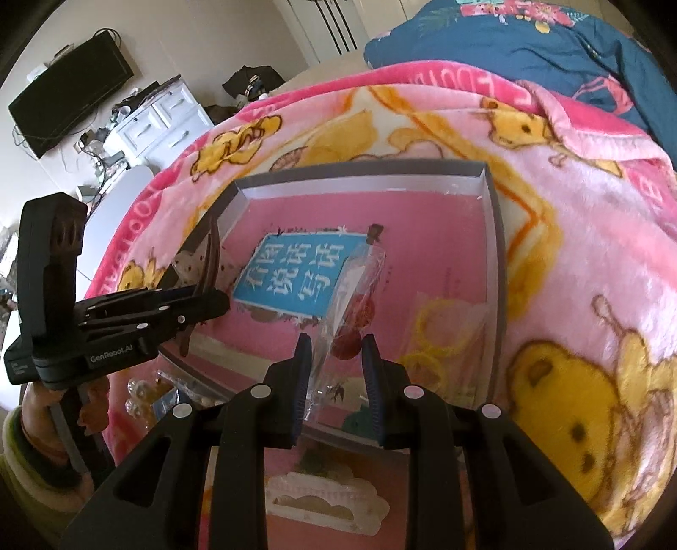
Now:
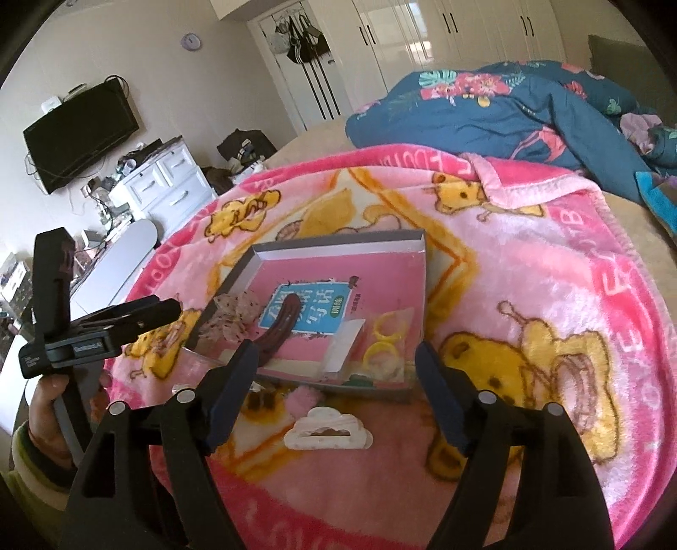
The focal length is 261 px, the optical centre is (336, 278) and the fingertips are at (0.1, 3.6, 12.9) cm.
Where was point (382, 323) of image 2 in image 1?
[425, 319]
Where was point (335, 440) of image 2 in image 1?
[330, 520]
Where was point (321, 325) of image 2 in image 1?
[320, 305]
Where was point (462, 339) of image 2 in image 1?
[544, 354]
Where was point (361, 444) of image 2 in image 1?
[367, 531]
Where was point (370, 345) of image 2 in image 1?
[402, 354]
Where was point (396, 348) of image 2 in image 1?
[447, 369]
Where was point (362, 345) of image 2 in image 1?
[387, 349]
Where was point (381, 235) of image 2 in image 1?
[417, 164]
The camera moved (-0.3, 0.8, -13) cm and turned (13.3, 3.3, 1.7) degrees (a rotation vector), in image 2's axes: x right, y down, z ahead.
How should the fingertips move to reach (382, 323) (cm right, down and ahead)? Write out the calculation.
In image 1: (425, 319)
Lens distortion: small
Corrected for the turn = (425, 319) rotated by (-13.3, -3.3, -1.7) degrees = (416, 381)
Disparity in y = 381 - 323 = 58 px
Pixels from centre = 381 - 278 = 103 px
Depth = (focal length * move down - pixels from centre * move ahead) / disparity = (261 * 0.8 - 103 * (-13)) / 58 = (208.8 - (-1339)) / 58 = 1547.8 / 58 = 26.7 cm
Right of the camera ~ 4.8 cm
Down from the camera ~ 4.8 cm
Offset = (right, down, depth) - fingertips = (4.8, 4.8, 26.7) - (0.1, 3.6, 12.9) = (4.7, 1.2, 13.8) cm
Between the fingers? no
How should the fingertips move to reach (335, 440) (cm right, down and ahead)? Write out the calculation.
In image 1: (330, 520)
Lens distortion: too large to triangulate
Depth by eye ~ 19.0 cm
Right of the camera ~ -0.1 cm
Down from the camera ~ 13.8 cm
Offset = (right, down, depth) - fingertips = (-0.1, 13.8, 19.0) - (0.1, 3.6, 12.9) = (-0.2, 10.2, 6.1) cm
Between the fingers? no
